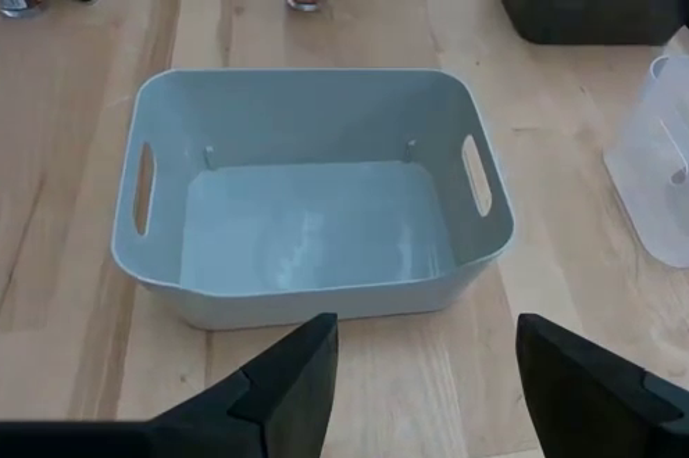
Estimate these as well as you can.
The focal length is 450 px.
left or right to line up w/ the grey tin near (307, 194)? I'd say left.
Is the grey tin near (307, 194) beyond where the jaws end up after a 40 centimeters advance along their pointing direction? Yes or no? no
